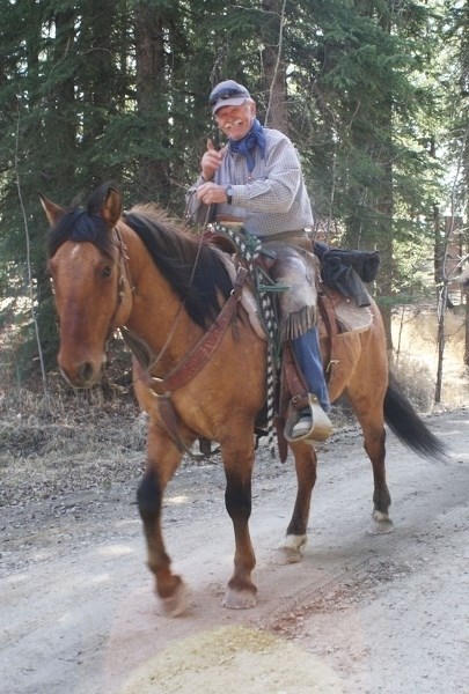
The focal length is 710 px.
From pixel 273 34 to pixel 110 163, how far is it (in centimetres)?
307

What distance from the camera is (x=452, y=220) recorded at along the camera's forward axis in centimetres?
1480

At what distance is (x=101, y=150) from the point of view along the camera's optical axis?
10.7 meters

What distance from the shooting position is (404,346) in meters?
21.0

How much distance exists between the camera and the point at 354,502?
663 centimetres

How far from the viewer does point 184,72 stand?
10.9 metres

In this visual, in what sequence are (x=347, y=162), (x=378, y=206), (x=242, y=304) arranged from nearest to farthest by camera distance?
(x=242, y=304) < (x=347, y=162) < (x=378, y=206)

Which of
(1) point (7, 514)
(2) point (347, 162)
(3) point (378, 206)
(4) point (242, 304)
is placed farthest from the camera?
(3) point (378, 206)

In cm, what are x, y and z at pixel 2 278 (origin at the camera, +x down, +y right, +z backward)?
(-113, -378, -1152)

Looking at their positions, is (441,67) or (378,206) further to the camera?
(441,67)

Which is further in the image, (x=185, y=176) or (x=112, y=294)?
(x=185, y=176)

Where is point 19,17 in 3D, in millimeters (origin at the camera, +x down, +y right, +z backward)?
(-5153, -3369, -11031)

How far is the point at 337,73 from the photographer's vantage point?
1055cm

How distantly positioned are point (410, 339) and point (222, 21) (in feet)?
44.2

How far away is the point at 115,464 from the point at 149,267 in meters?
5.00

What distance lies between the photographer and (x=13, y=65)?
11891 mm

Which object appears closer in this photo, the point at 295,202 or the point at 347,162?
the point at 295,202

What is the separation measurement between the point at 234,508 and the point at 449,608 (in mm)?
1391

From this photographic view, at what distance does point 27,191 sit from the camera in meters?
11.7

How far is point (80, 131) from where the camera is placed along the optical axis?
11.6 m

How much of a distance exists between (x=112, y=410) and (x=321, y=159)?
535 cm

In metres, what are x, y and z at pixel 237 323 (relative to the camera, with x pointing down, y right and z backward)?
(-0.14, 0.02, -4.26)

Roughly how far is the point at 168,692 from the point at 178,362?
66.4 inches
